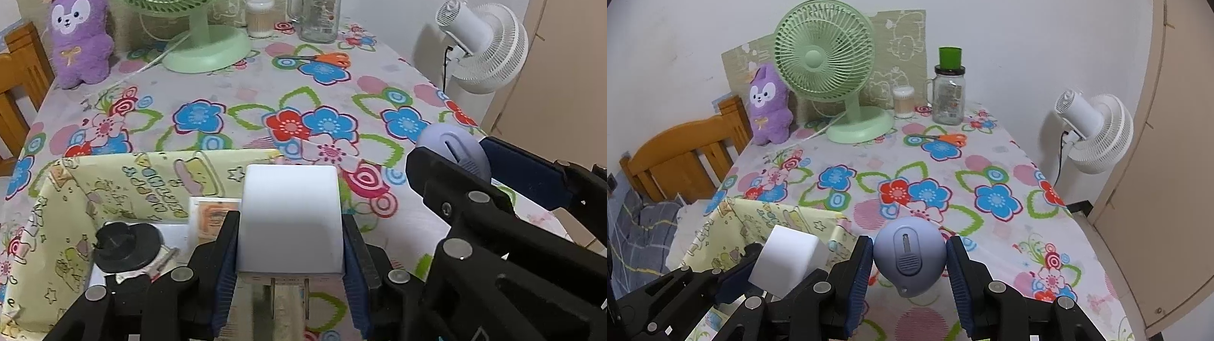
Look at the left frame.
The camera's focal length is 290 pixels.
Input: how far is it the pale yellow patterned box near (60,230) to the white rectangular block near (291,218)
Measure in m.
Output: Approximately 0.205 m
Input: To pick up the white rectangular block near (291,218), how wide is it across? Measure in m.
Output: Approximately 0.037 m
Input: Tell me how far into the scene the pale yellow patterned box near (60,230) sits, measured from the camera. Measure in m.
Output: Approximately 0.179 m
